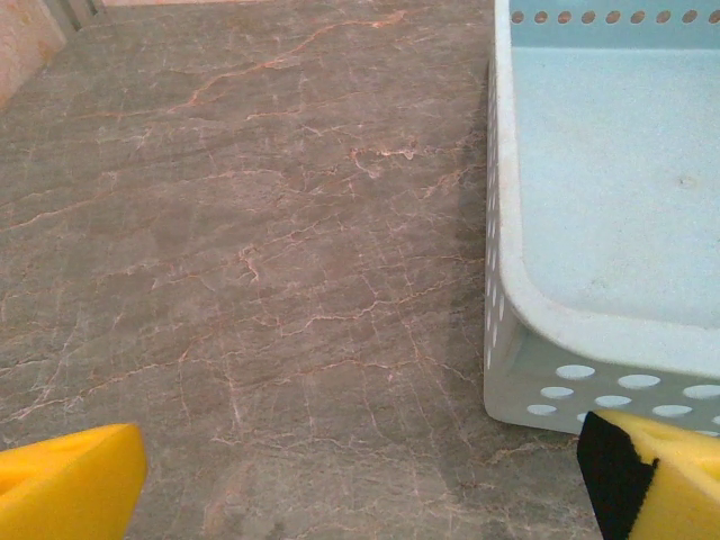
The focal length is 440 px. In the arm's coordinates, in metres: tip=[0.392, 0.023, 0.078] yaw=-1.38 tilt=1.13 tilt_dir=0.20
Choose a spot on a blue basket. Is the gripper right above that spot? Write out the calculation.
Blue basket: at (608, 203)
Where the gripper would land: (370, 502)
Offset right in the picture ≈ 0.117 m
Offset up in the picture ≈ 0.127 m
Picture right, in the arm's axes = (cos(yaw), sin(yaw)) = (cos(-1.38), sin(-1.38)) = (0.190, -0.982)
Picture up, in the arm's axes = (-sin(yaw), cos(yaw)) = (0.982, 0.190)
Move = offset right * picture right + offset up * picture up = 0.117 * (0.190, -0.982) + 0.127 * (0.982, 0.190) = (0.147, -0.091) m
Target = tip + move = (0.392, 0.023) + (0.147, -0.091) = (0.539, -0.068) m
Distance to move = sqrt(0.147^2 + (-0.091)^2) = 0.173 m
Lined up (within 0.02 m)? 0.173 >= 0.02, so no
